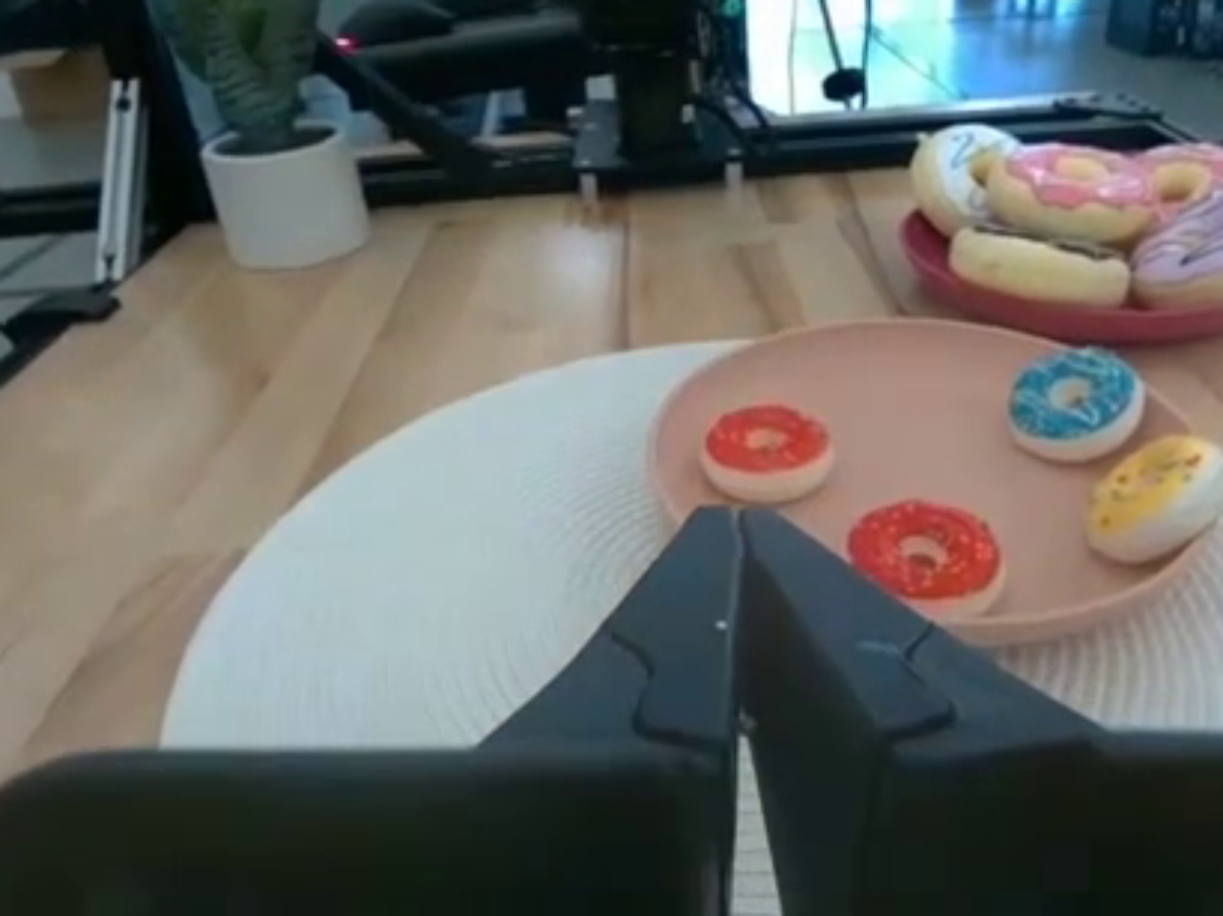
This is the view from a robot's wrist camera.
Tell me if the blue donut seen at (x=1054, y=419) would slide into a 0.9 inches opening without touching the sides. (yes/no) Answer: No.
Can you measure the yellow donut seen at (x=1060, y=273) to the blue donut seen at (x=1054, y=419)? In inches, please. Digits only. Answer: 4.1
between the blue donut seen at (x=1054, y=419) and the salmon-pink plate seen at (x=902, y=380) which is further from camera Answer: salmon-pink plate
